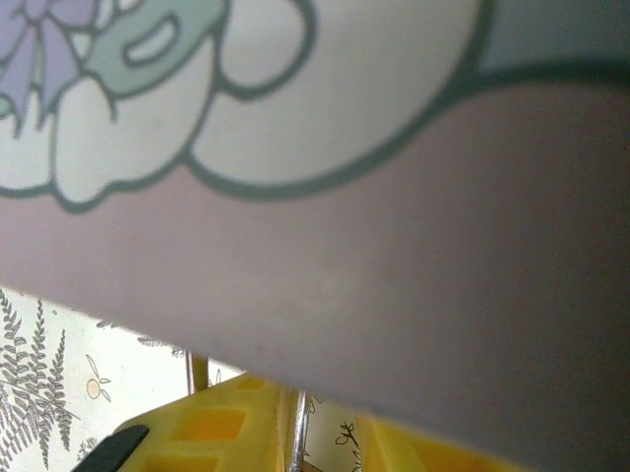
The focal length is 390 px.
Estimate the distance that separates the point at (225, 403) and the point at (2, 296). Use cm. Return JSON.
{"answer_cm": 18.6}
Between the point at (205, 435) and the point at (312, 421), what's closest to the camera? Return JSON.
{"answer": "point at (205, 435)"}
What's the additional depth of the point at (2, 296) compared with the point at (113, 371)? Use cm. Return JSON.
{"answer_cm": 4.6}
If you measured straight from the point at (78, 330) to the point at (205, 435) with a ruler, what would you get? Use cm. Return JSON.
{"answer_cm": 11.9}
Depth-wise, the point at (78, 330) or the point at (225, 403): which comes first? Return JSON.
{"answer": "point at (225, 403)"}
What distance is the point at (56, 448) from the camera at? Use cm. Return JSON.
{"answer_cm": 16.3}
